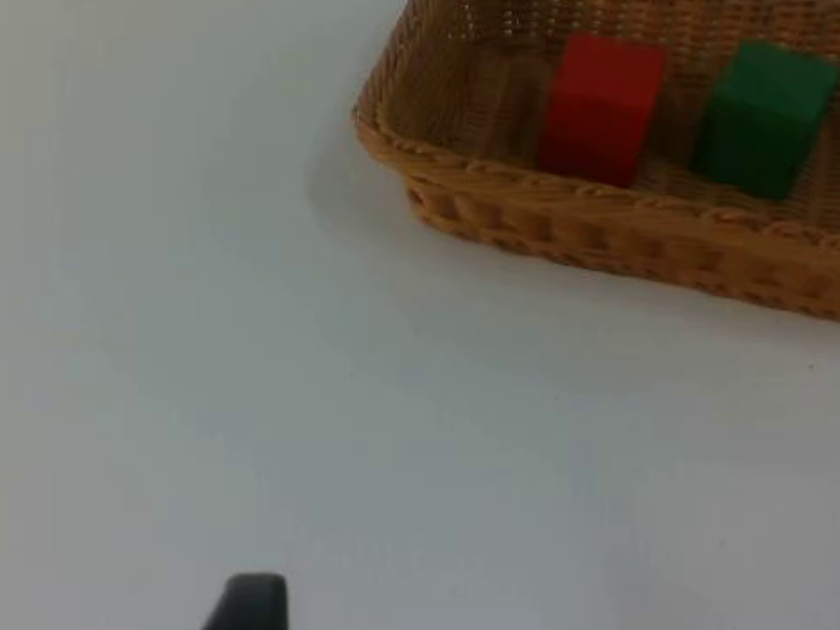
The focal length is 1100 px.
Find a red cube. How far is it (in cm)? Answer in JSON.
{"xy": [607, 83], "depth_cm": 52.1}
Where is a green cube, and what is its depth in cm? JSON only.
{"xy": [770, 96], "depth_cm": 51.2}
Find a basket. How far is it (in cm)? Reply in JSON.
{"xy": [451, 101], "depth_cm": 58.5}
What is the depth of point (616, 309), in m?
0.515
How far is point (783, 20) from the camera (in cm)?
56.9
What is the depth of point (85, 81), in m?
0.638
